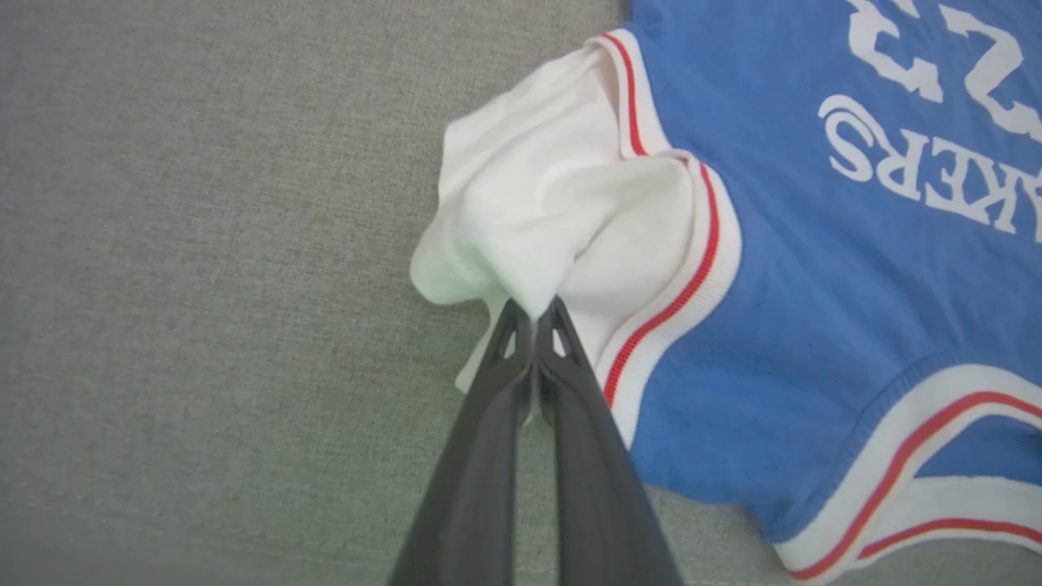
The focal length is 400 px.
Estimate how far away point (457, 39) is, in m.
0.15
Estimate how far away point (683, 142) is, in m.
0.14
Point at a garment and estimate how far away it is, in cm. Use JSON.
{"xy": [750, 176], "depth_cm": 14.7}
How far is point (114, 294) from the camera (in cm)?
11.8
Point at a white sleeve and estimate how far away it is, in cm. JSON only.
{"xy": [562, 220], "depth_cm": 11.1}
